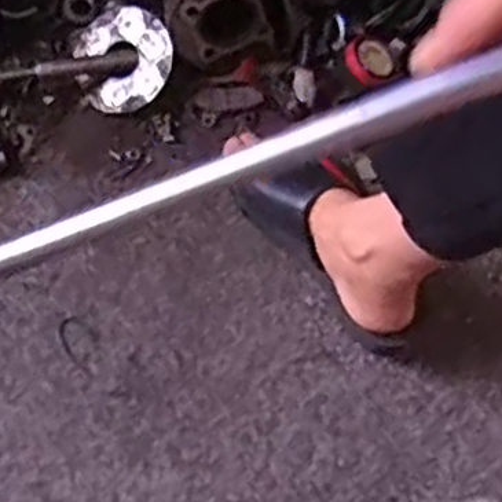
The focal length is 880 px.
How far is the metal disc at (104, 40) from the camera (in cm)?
85.4
